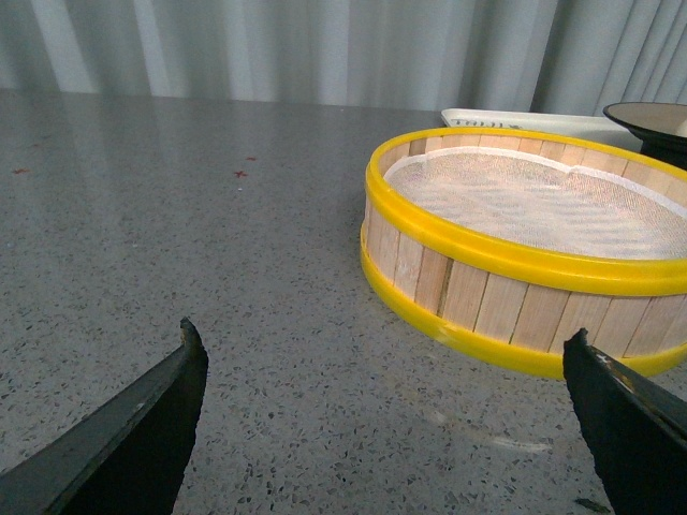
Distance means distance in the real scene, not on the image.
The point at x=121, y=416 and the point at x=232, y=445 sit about 109 mm from each other.
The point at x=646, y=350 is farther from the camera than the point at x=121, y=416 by 130 mm.
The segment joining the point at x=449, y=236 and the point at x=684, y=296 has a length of 106 mm.
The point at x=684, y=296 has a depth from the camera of 187 mm.
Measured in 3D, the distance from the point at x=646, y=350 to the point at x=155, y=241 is 301 mm.
